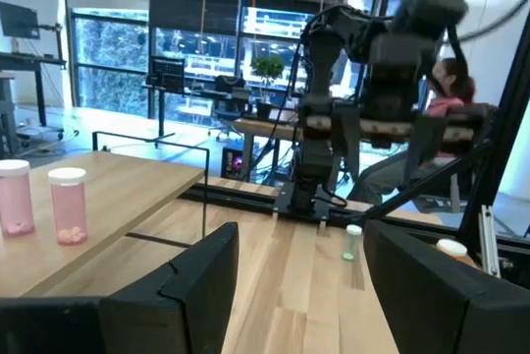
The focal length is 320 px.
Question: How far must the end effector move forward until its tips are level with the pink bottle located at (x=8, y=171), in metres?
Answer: Approximately 0.145 m.

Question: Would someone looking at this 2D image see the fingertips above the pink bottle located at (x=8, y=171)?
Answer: No.

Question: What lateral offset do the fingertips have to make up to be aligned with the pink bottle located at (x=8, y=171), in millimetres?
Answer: Approximately 225 mm left.

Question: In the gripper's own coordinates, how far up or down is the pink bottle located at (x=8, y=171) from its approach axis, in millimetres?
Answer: Move the gripper 26 mm down.

